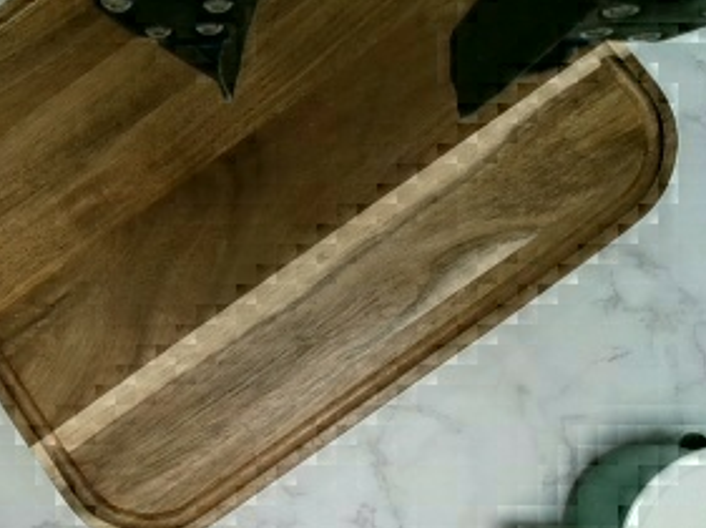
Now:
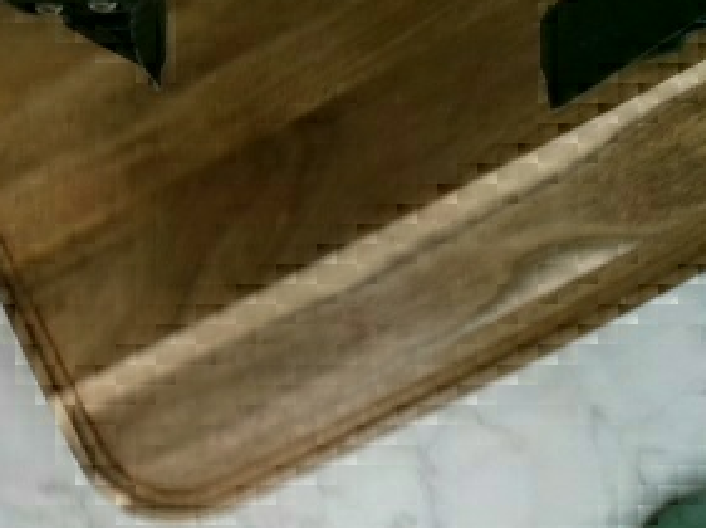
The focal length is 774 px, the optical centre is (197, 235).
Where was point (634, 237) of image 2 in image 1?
[533, 228]
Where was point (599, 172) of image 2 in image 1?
[496, 172]
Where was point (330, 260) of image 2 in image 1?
[268, 281]
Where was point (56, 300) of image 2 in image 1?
[26, 350]
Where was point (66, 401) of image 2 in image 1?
[46, 443]
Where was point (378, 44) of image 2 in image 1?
[289, 77]
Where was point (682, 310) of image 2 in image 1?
[582, 288]
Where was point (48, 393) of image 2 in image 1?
[30, 440]
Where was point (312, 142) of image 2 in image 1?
[241, 174]
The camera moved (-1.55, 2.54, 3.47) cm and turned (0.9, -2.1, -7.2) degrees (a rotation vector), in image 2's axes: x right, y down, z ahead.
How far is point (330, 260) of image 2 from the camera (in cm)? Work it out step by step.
Same point in image 1: (268, 281)
Lens distortion: small
With the camera's turn undone = (268, 281) rotated by (-0.9, 2.1, 7.2) degrees = (290, 304)
Parallax in y = 304 − 260 = 44 px
Pixels from centre = 304 − 235 = 69 px
Depth = (focal length × move down − pixels from centre × move ahead) / parallax = (774 × 2.54 − 69 × 3.47) / 44 = (1965.96 − 239.43) / 44 = 1726.53 / 44 = 39.2 cm
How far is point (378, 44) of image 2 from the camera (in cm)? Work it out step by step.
Same point in image 1: (289, 77)
Lens distortion: small
With the camera's turn undone = (289, 77) rotated by (-0.9, 2.1, 7.2) degrees = (336, 103)
Parallax in y = 103 − 44 = 59 px
Pixels from centre = 103 − 235 = -132 px
Depth = (focal length × move down − pixels from centre × move ahead) / parallax = (774 × 2.54 − (-132) × 3.47) / 59 = (1965.96 − (-458.04)) / 59 = 2424 / 59 = 41.1 cm
